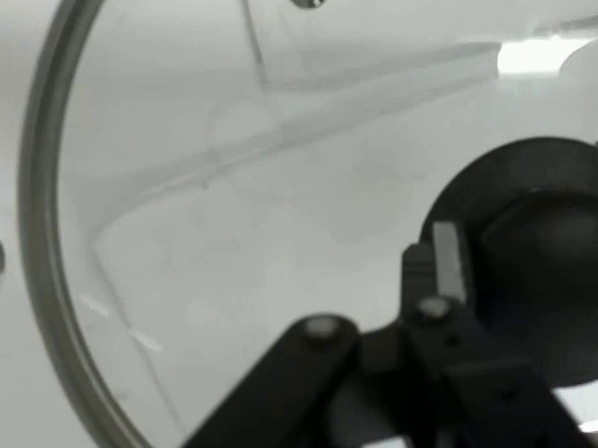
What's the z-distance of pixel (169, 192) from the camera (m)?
0.321 m
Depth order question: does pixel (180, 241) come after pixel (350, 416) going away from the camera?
yes
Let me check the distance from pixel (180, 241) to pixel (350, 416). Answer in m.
0.223 m
